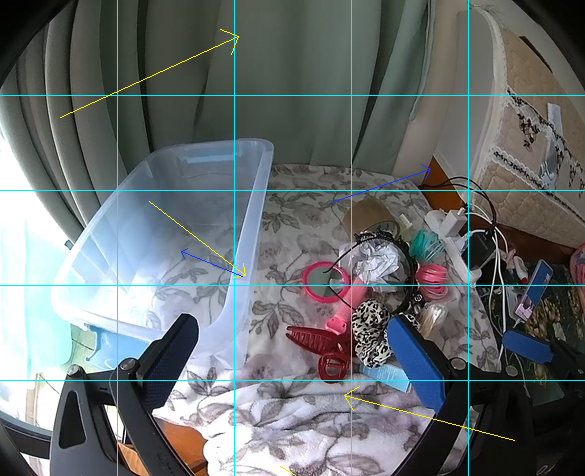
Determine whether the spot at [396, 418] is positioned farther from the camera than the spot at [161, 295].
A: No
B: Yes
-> A: No
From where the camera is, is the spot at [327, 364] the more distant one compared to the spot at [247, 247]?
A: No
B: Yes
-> B: Yes
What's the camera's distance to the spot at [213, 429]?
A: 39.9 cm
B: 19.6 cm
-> B: 19.6 cm
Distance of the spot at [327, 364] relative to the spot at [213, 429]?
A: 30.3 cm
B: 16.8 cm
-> B: 16.8 cm
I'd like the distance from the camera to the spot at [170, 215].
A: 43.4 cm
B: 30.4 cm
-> A: 43.4 cm
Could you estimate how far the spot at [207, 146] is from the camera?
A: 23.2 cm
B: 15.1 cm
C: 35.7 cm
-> C: 35.7 cm
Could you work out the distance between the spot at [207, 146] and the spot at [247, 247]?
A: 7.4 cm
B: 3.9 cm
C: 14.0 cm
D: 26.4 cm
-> D: 26.4 cm
